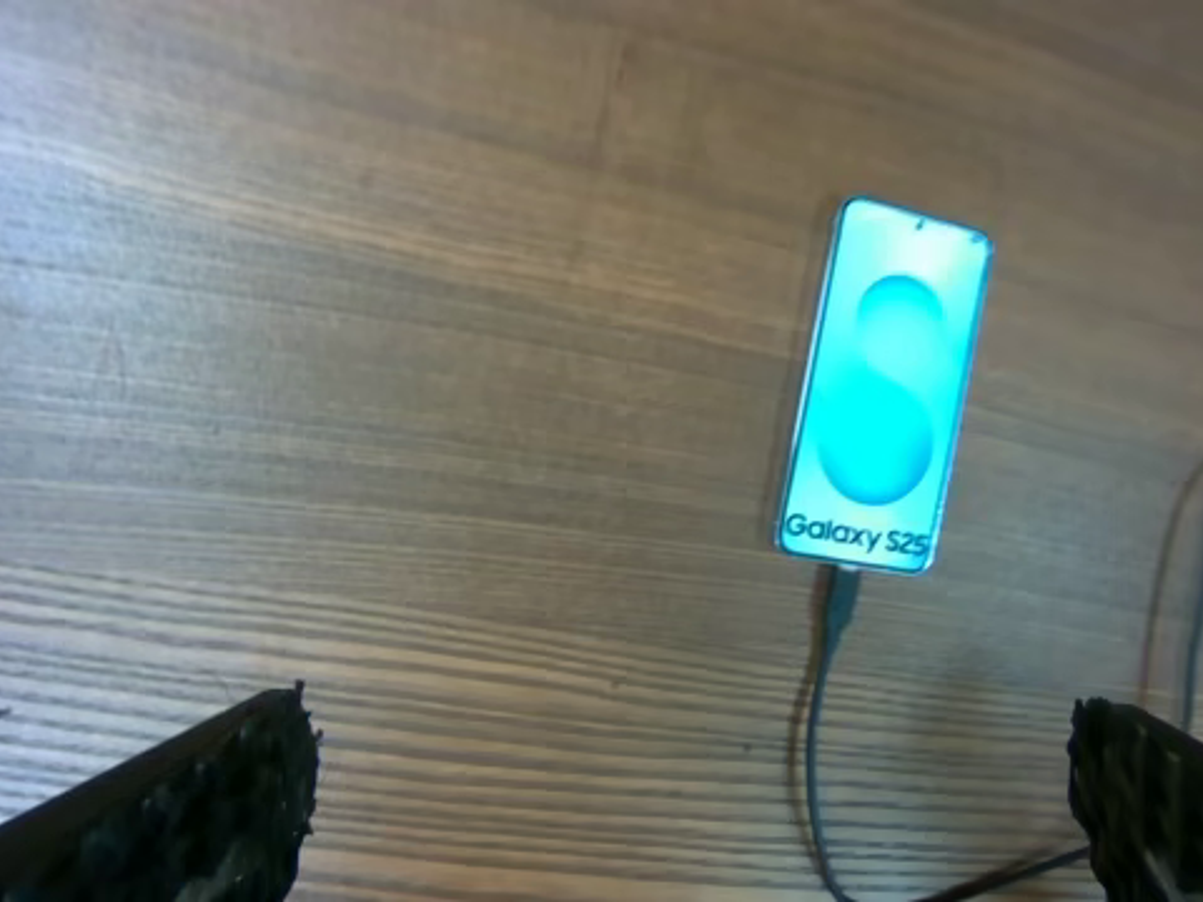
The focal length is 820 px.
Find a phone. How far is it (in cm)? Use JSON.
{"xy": [911, 261], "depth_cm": 33.2}
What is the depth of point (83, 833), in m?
0.062
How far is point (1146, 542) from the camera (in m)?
0.385
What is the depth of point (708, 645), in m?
0.327
